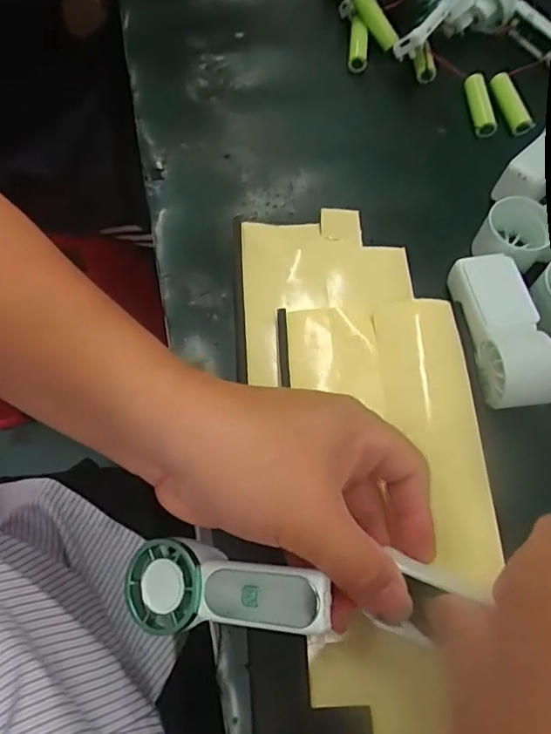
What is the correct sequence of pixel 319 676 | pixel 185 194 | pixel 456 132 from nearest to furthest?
pixel 319 676 → pixel 185 194 → pixel 456 132

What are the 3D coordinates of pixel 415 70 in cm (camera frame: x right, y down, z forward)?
(10.5, -22.3, 41.5)

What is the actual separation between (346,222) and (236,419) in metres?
0.188

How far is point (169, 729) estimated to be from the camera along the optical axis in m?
0.500

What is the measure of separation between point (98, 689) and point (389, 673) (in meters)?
0.149

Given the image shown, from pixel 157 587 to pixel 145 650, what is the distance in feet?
0.525

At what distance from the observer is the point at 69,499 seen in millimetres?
400

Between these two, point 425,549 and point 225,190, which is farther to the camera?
point 225,190

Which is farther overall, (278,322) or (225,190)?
(225,190)

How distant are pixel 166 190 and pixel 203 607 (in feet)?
0.860

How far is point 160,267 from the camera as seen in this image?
1.121 feet

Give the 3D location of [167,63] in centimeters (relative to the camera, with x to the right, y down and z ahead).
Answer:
(-8.3, -23.3, 42.5)

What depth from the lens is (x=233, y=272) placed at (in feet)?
1.117

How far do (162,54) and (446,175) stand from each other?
23.6 cm

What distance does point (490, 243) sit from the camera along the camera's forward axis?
337mm

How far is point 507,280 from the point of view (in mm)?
318

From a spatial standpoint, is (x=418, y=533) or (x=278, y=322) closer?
(x=418, y=533)

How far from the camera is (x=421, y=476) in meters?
0.242

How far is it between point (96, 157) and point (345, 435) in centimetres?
63.2

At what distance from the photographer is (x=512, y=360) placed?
0.945 feet

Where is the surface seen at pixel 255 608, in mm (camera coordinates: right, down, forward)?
(-8, 97, 221)

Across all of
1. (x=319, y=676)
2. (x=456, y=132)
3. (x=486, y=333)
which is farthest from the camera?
(x=456, y=132)

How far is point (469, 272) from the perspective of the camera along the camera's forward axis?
1.065ft
